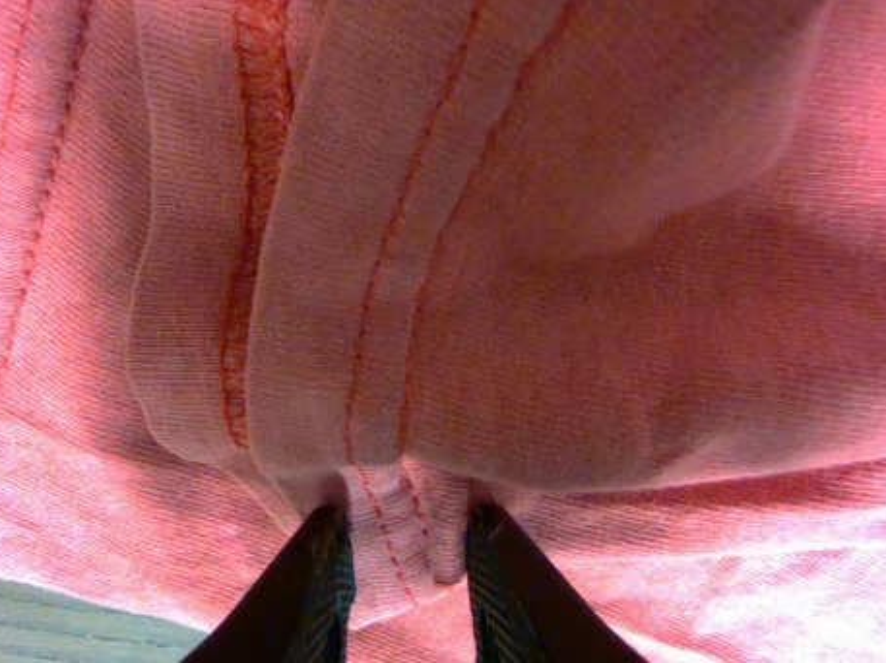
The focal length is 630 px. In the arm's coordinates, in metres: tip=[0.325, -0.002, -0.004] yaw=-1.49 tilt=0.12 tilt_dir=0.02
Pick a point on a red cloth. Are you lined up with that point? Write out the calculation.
Red cloth: pixel (402, 243)
Going straight down, the gripper lands at: (403, 537)
Gap right in the image ≈ -0.001 m
Gap up in the image ≈ 0.046 m
Image right, in the arm's axes = (cos(yaw), sin(yaw)) = (cos(-1.49), sin(-1.49)) = (0.081, -0.997)
Image up, in the arm's axes = (-sin(yaw), cos(yaw)) = (0.997, 0.081)
Move = gap right × image right + gap up × image up = -0.001 × (0.081, -0.997) + 0.046 × (0.997, 0.081) = (0.046, 0.005) m
Target = tip + move = (0.325, -0.002) + (0.046, 0.005) = (0.371, 0.003) m
Length of the move = √(0.046² + 0.005²) = 0.046 m
Lined up (within 0.02 m)? 0.046 ≥ 0.02, so no
